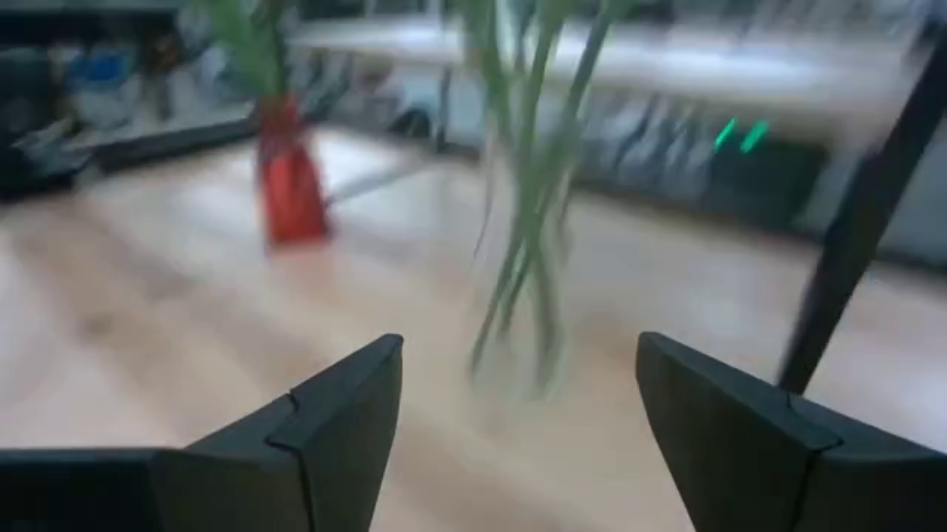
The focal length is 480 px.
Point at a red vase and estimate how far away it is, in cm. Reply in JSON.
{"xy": [287, 172], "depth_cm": 36.4}
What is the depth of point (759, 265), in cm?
37.6
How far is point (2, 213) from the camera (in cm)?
43.1
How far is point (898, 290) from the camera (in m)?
0.347
